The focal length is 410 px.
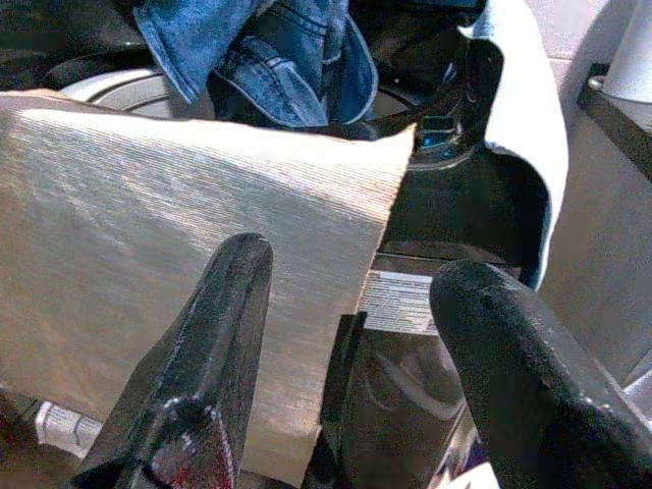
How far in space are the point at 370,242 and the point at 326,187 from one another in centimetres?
4.0

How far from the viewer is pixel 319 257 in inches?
9.80

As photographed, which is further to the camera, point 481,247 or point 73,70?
point 73,70

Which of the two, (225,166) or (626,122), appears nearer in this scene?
(225,166)

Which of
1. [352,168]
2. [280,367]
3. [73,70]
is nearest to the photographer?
[352,168]

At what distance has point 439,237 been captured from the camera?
0.25 meters

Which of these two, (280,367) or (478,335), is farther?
(280,367)

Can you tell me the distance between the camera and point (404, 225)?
0.793ft

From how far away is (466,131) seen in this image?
0.25m

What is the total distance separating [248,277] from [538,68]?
26.7 cm

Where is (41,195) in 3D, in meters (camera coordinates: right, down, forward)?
(-0.186, -0.029, 0.270)

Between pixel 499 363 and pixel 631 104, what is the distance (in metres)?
0.77

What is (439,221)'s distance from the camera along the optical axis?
0.791 feet

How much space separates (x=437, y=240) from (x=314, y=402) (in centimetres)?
16.8

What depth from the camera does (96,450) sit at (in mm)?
56

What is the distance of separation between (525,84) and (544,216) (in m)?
0.08

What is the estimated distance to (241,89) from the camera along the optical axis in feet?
1.18

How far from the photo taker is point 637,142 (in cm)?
55.8

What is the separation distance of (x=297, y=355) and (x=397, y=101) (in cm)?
37.2

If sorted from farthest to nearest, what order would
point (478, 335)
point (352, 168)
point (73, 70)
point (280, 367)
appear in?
point (73, 70)
point (280, 367)
point (352, 168)
point (478, 335)

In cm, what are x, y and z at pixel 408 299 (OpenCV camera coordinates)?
(5.3, 3.8, 26.7)

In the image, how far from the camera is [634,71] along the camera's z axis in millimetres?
654

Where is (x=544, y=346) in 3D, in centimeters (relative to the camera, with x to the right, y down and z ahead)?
(3.4, 1.7, 6.5)
